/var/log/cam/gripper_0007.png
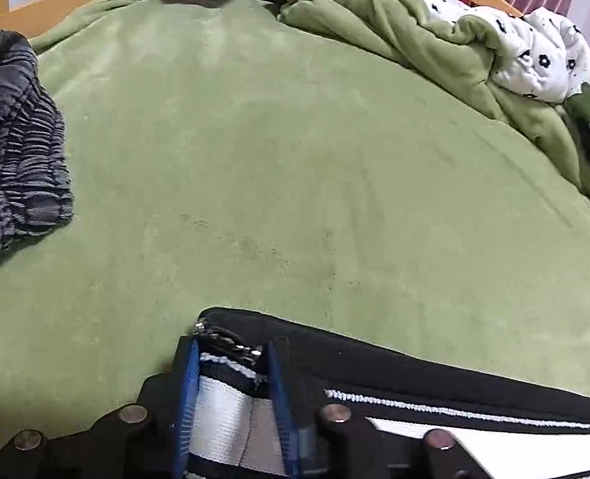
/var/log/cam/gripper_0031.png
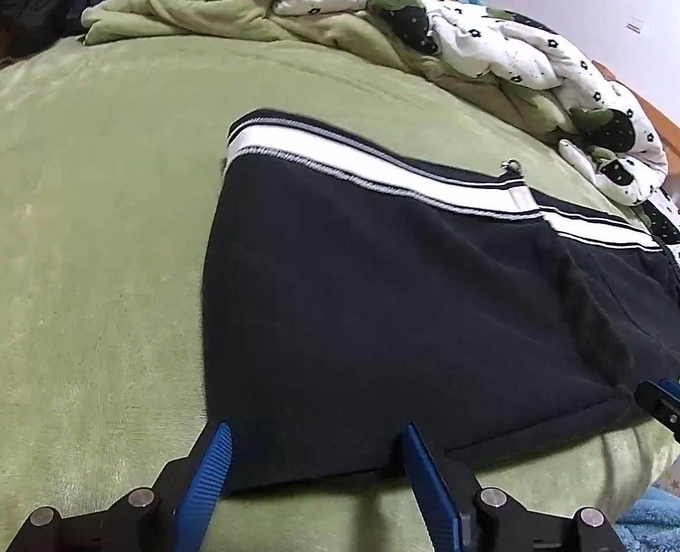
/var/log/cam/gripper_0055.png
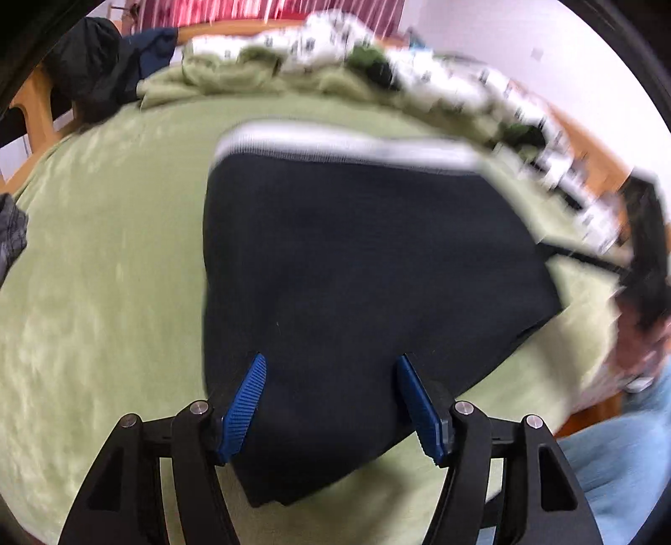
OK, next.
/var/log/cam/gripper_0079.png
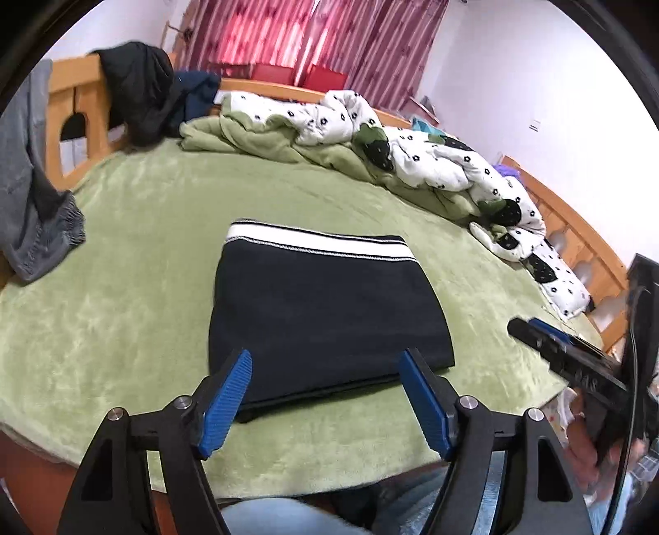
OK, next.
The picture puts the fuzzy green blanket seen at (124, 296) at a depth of 27.2 centimetres.
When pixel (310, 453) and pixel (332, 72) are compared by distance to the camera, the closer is pixel (310, 453).
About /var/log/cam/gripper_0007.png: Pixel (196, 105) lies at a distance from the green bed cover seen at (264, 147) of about 6.9 centimetres.
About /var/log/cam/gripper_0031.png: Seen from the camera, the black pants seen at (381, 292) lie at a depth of 18.0 centimetres.
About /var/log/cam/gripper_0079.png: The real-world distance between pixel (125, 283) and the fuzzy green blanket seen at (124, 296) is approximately 2.9 centimetres.
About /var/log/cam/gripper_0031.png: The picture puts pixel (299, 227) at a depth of 18.4 centimetres.
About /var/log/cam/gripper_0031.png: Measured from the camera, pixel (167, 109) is 30.0 centimetres away.
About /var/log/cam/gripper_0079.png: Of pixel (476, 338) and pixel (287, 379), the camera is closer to pixel (287, 379).
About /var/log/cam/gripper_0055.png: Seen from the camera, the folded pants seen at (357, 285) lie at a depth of 14.8 centimetres.
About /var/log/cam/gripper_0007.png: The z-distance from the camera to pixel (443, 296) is 20.6 centimetres.
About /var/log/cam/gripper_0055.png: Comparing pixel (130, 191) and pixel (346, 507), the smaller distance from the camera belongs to pixel (346, 507).
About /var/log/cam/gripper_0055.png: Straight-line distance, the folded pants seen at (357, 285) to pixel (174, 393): 13.1 centimetres.
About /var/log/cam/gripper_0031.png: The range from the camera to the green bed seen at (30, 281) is 13.7 centimetres.
